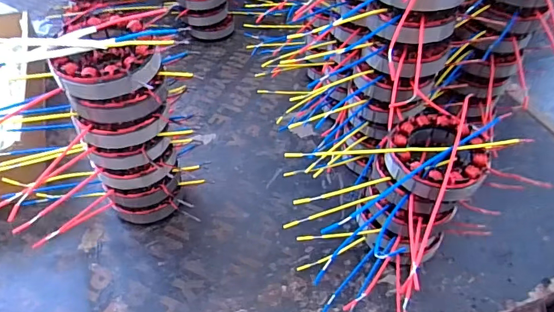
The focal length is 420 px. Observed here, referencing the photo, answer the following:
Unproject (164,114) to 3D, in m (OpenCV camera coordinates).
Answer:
(-0.108, -0.040, 0.406)

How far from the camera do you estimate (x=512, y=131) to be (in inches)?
24.23

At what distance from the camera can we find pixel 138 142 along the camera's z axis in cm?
39.6

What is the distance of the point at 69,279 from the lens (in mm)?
449

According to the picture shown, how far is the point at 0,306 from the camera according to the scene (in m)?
0.43

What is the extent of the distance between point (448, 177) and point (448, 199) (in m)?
0.03

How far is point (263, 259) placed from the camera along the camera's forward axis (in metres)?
0.47

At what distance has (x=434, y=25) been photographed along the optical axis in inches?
15.46

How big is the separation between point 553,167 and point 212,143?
0.46 metres

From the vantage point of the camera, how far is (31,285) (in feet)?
1.45

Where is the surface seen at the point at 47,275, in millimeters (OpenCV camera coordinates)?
(-246, 127, 452)

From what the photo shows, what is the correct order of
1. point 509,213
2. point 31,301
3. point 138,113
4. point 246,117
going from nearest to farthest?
point 138,113
point 31,301
point 509,213
point 246,117

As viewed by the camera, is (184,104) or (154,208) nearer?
(154,208)

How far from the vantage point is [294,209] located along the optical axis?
0.53 metres

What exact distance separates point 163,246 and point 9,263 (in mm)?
164

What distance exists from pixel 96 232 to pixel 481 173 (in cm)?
41.0

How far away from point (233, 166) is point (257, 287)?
0.565 ft

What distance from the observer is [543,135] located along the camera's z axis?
0.61m

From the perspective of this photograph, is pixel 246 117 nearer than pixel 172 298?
No

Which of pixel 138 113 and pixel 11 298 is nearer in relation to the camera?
pixel 138 113

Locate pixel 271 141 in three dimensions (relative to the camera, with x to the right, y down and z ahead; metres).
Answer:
(-0.008, -0.021, 0.599)

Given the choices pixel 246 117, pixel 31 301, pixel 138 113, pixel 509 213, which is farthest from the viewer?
pixel 246 117

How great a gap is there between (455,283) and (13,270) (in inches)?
18.79
